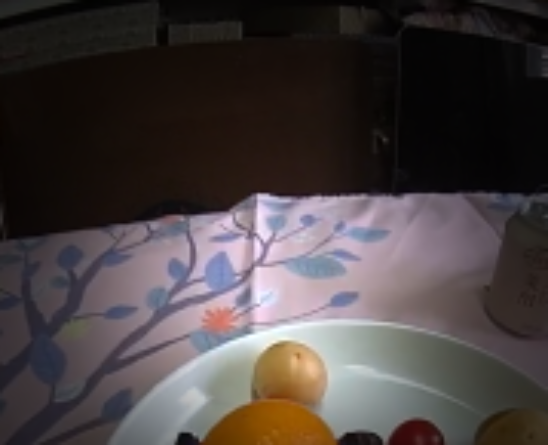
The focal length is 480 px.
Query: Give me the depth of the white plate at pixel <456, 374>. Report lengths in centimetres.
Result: 25.9
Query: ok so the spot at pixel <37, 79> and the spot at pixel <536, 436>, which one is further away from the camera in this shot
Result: spot at pixel <37, 79>
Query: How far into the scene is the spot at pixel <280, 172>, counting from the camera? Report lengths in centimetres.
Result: 106.4
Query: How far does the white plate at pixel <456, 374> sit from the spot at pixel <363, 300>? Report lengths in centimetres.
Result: 11.1
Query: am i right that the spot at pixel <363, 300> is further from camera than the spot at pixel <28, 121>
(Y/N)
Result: N.
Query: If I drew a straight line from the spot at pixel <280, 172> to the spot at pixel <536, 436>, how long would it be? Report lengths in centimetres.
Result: 92.4
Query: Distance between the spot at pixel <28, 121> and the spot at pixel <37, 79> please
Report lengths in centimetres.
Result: 9.4
